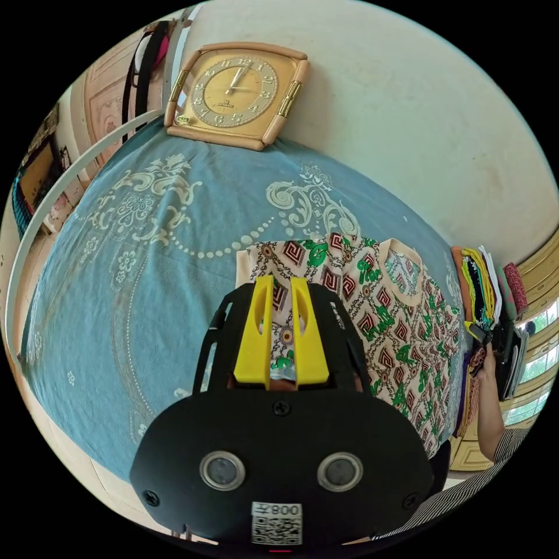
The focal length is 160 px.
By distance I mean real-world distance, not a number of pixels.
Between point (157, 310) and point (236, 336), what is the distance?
0.568ft

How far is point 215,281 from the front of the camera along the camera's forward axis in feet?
0.705

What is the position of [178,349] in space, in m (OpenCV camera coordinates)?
(-0.128, 0.081, 0.171)

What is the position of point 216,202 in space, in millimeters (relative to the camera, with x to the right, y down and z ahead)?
(-115, -146, 259)

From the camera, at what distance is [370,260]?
1.022 feet

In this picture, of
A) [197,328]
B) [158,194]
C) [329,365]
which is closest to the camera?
[329,365]

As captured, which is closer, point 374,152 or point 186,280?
point 186,280

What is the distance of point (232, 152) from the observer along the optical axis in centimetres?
32.2

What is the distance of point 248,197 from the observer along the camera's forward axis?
283 millimetres

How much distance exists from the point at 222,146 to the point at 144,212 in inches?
10.92

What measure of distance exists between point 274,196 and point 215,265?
18.9cm

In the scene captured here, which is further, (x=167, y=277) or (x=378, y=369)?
(x=378, y=369)

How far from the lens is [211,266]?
220 millimetres

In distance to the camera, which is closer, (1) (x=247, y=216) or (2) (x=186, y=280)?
(2) (x=186, y=280)

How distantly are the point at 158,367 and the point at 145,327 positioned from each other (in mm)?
54

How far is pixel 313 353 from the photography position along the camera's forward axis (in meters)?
0.071

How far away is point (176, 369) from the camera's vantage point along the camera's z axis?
16.1cm

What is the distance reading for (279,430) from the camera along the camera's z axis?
0.041m

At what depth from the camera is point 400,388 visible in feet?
0.772

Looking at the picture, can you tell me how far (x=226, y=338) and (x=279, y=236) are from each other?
0.738ft

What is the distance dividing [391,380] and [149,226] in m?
0.509

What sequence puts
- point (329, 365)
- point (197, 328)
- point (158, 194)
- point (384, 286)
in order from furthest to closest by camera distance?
1. point (384, 286)
2. point (158, 194)
3. point (197, 328)
4. point (329, 365)

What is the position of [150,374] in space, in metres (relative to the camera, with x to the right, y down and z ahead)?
(-0.165, 0.113, 0.147)
